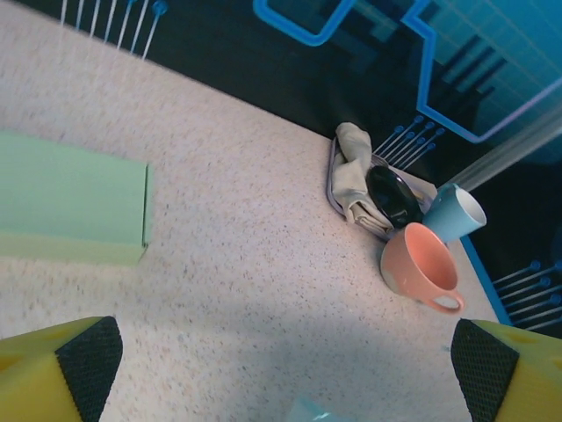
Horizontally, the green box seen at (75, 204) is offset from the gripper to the left.
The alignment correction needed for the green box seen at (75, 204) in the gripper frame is 18.9cm to the left and 6.0cm down.
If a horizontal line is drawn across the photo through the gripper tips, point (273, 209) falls above it.
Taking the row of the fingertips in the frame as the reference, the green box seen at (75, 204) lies above it.
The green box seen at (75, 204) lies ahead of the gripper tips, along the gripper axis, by 20.2cm.
